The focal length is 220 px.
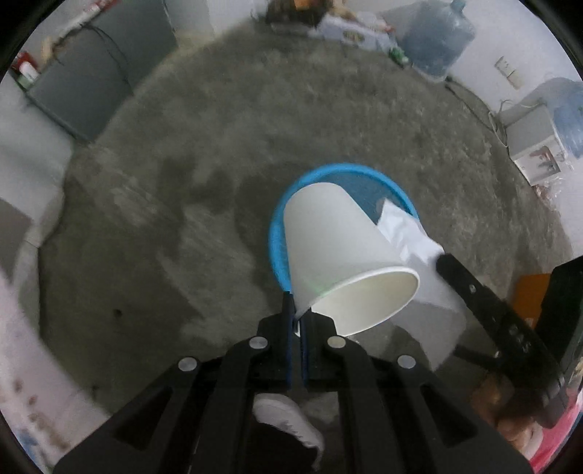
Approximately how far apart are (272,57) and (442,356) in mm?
1145

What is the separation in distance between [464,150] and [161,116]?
107.7 cm

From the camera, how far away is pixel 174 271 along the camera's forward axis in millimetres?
502

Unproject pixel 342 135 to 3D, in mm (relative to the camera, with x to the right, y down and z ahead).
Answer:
(143, -311, 566)

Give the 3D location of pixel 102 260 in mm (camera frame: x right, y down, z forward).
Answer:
(-554, 43, 483)

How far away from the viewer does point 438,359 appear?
514 mm

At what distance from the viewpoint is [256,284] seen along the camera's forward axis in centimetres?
51.5

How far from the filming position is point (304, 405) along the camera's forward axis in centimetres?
50.0

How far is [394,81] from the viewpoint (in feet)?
2.00

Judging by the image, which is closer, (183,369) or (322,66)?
(183,369)

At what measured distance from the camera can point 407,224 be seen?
18.5cm

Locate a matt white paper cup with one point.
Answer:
(339, 252)

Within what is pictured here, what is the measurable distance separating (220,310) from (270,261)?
0.17 meters

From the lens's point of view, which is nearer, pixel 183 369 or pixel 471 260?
pixel 183 369

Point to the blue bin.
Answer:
(279, 233)

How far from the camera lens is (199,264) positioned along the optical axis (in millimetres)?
508

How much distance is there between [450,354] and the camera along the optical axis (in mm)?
519

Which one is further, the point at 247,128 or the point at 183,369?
the point at 247,128

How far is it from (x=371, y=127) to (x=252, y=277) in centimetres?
54.5
